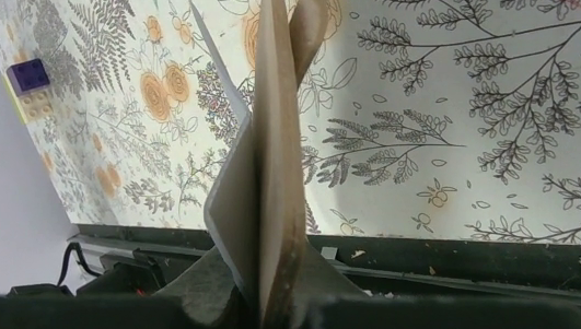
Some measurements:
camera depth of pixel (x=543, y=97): 0.159 meters
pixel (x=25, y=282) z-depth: 0.783 meters
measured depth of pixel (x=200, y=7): 0.272 meters
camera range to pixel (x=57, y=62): 0.491 meters
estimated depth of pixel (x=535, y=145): 0.167 meters
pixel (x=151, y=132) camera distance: 0.390 meters
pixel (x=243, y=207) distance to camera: 0.098 meters
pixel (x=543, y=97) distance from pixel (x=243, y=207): 0.116 meters
